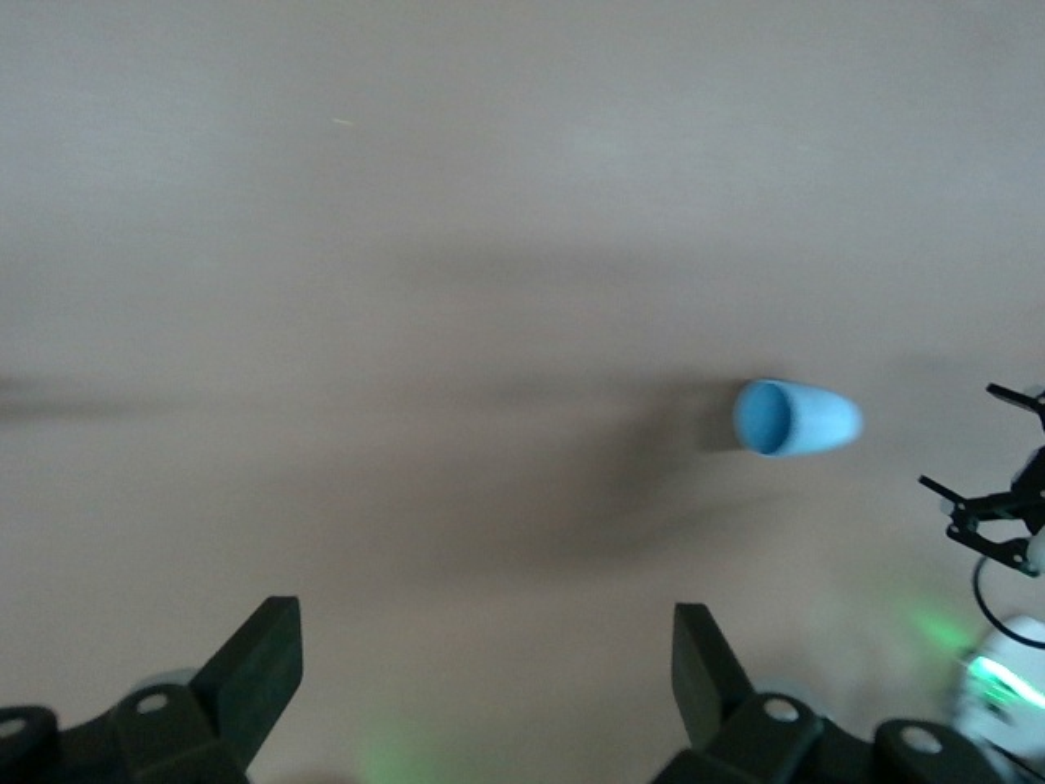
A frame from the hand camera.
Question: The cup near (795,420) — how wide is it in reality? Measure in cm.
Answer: The cup near (795,420): about 7.1 cm.

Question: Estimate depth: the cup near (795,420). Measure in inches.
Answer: Roughly 24.4 in.

